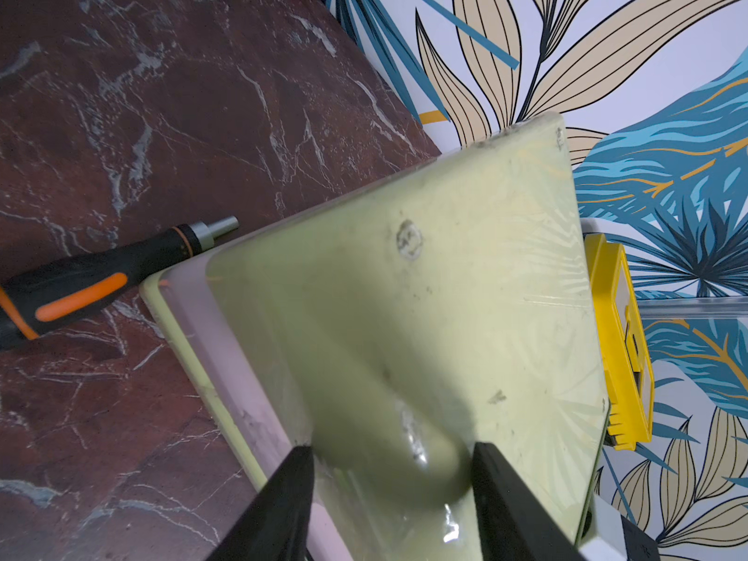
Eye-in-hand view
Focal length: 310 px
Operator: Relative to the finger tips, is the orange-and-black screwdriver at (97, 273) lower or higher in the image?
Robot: higher
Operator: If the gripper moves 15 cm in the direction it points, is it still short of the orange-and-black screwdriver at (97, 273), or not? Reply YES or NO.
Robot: NO
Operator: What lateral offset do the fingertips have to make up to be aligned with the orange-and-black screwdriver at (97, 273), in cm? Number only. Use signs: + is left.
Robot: 17.3
